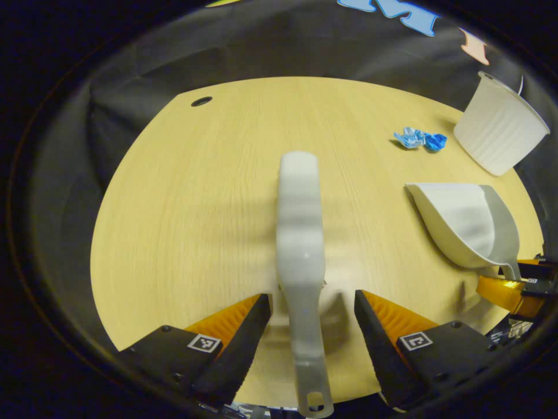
In this image, is point (368, 162) over 100 millimetres away from the camera? Answer: yes
Report the depth value at point (272, 307). Measure in mm. Tell me briefly. Answer: 153 millimetres from the camera.
Is it point (462, 205) or point (250, 322) that's closer to the camera? Tell me briefly. Answer: That's point (250, 322).
How far would I have to move to get from point (285, 267) to point (253, 215) in a straight line? Measure in mm. Tell me briefly. Answer: It comes to 99 millimetres.
